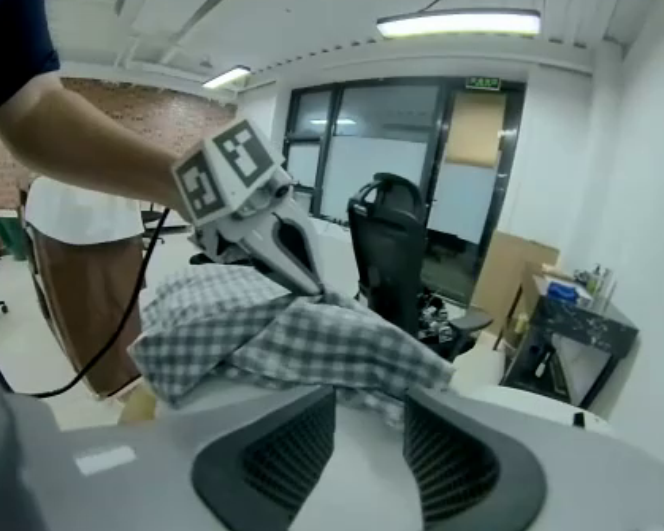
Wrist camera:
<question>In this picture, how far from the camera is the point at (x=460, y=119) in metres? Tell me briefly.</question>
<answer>About 2.24m.</answer>
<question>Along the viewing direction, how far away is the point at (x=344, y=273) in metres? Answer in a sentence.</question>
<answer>It's 2.61m away.</answer>
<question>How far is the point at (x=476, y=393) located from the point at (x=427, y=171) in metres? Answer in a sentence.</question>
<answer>My estimate is 2.48m.</answer>
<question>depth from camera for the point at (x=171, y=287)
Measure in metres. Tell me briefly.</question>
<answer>Around 0.40m.</answer>
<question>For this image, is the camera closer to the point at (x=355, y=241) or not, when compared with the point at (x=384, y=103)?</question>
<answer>yes</answer>
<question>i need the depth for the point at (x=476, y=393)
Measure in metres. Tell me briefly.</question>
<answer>Somewhere near 0.77m.</answer>
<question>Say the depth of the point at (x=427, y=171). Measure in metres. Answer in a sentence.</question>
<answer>It's about 2.56m away.</answer>
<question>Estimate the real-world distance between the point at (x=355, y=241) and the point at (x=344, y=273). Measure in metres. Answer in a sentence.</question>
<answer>That's roughly 1.55m.</answer>
